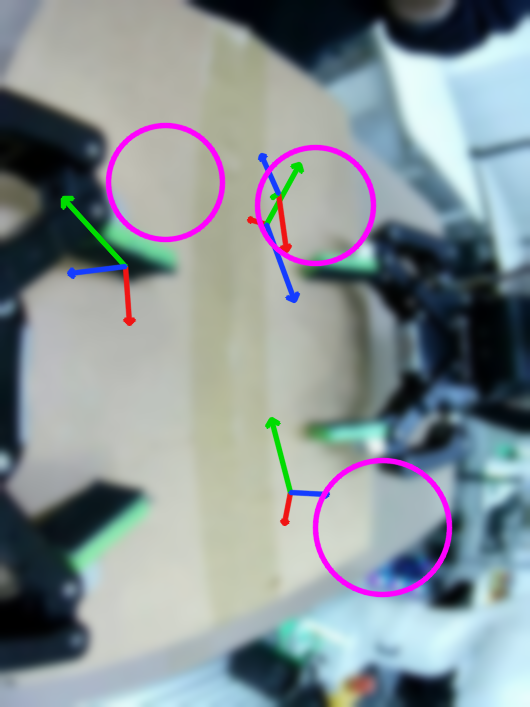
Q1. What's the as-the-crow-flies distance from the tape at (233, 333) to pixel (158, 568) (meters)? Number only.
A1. 0.109

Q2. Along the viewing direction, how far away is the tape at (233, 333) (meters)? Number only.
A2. 0.183

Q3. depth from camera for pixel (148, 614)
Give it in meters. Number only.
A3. 0.139

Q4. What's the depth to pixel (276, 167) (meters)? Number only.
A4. 0.219

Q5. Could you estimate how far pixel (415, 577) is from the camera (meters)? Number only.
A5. 1.775

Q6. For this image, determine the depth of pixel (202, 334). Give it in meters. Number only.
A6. 0.171

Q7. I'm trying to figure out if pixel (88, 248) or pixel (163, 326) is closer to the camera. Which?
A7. pixel (88, 248)

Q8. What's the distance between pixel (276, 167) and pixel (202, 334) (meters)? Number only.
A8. 0.117

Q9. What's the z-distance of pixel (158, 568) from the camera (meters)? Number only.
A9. 0.146

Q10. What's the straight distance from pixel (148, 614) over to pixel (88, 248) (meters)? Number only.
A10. 0.143

